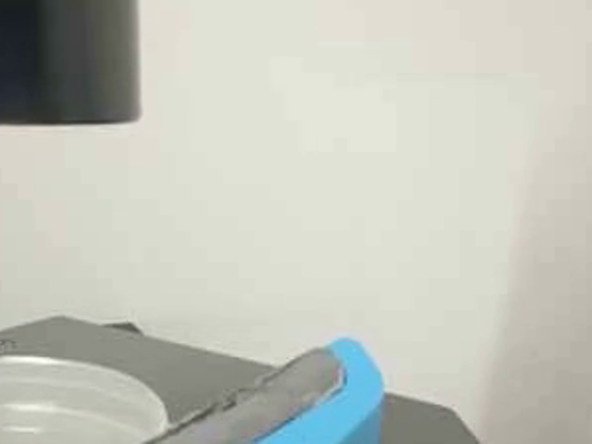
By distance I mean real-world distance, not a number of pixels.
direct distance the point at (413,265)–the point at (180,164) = 146 millimeters.
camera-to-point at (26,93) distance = 158 millimeters.
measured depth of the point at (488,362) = 394 millimeters.
